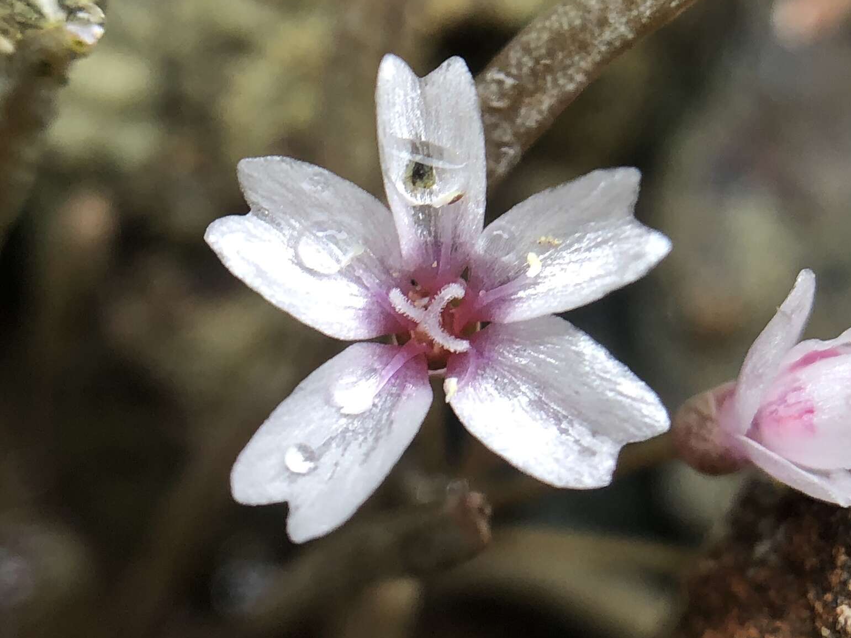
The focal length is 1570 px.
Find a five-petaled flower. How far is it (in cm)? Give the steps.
Location: (437, 307)
Edges: (233, 273), (667, 249)
Apparent span = √((667 − 233)² + (273 − 249)²) = 435 px
True span ≈ 1.1 cm
Depth = focal length × true span / apparent span = 1570 × 1.1 / 435 = 4.0 cm
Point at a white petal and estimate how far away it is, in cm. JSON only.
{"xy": [552, 400], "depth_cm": 3.8}
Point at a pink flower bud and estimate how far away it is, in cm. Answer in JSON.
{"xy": [810, 407], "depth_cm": 3.9}
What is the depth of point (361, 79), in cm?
5.3
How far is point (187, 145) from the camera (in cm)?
5.8
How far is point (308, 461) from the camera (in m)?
0.04
